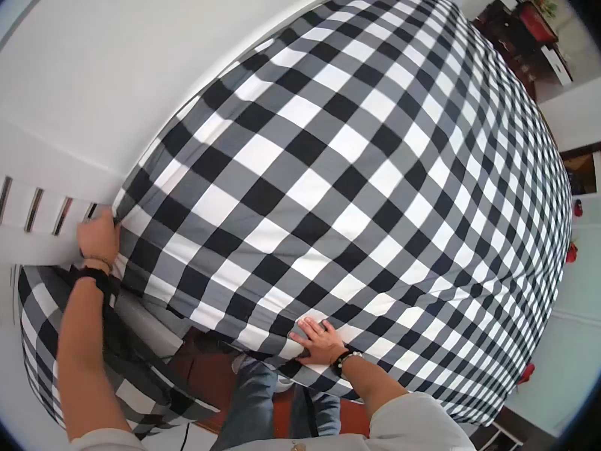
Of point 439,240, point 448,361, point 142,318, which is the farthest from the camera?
point 448,361

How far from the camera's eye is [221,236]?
41.4 cm

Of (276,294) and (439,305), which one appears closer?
(276,294)

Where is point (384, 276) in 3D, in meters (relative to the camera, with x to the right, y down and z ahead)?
(0.199, 0.121, 0.509)

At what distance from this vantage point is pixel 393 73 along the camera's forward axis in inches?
16.58

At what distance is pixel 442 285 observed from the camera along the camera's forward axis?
530 millimetres

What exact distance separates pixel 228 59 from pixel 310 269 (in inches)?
19.99

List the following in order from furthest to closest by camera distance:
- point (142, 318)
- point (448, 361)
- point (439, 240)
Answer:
1. point (448, 361)
2. point (439, 240)
3. point (142, 318)

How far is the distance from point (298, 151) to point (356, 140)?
118 millimetres

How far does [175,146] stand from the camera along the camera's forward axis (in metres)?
0.377

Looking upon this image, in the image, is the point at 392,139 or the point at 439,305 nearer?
the point at 392,139

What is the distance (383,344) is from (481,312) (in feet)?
1.285

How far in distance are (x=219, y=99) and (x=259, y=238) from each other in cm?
29.1

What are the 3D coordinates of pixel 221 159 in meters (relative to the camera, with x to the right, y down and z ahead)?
(-0.139, -0.115, 0.379)

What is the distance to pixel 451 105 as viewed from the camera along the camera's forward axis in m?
0.459

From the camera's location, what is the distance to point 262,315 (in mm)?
491

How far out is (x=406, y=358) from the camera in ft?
1.784

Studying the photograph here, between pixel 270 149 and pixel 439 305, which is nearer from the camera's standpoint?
pixel 270 149

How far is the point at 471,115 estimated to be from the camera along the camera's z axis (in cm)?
48.1

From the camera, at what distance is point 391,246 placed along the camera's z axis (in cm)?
48.5

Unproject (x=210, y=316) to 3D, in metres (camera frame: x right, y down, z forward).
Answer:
(-0.190, 0.200, 0.446)

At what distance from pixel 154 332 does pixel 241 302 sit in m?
0.213

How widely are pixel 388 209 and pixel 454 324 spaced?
0.458 metres
